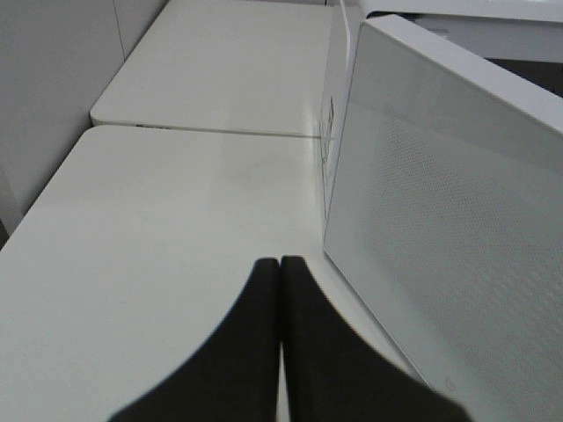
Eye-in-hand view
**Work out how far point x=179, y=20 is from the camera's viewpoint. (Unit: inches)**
40.0 inches

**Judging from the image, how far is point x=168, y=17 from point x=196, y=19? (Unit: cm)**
6.6 centimeters

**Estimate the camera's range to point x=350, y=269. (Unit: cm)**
43.8 centimeters

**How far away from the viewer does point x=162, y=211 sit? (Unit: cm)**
53.0 centimeters

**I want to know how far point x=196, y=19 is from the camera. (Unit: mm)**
1027 millimeters

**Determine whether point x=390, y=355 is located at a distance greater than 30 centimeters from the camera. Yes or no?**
yes

